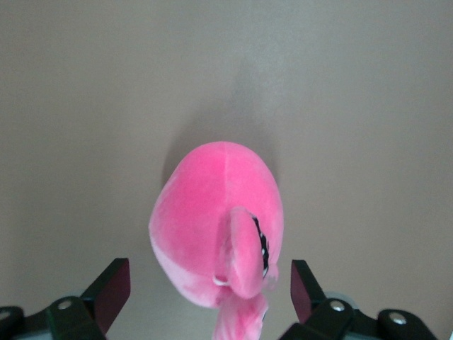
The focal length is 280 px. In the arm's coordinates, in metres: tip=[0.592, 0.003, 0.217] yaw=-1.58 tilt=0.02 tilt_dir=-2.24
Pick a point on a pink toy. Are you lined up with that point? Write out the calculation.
Pink toy: at (216, 223)
Where the gripper would land: (215, 242)
Error right in the image ≈ 0.001 m
Error up in the image ≈ 0.015 m
Image right, in the arm's axes = (cos(yaw), sin(yaw)) = (cos(-1.58), sin(-1.58)) = (-0.009, -1.000)
Image up, in the arm's axes = (-sin(yaw), cos(yaw)) = (1.000, -0.009)
Move = error right * image right + error up * image up = 0.001 * (-0.009, -1.000) + 0.015 * (1.000, -0.009) = (0.015, -0.001) m
Goal = tip + move = (0.592, 0.003) + (0.015, -0.001) = (0.607, 0.002) m
Distance to move = sqrt(0.015^2 + (-0.001)^2) = 0.015 m
Lined up (within 0.02 m)? 0.015 < 0.02, so yes
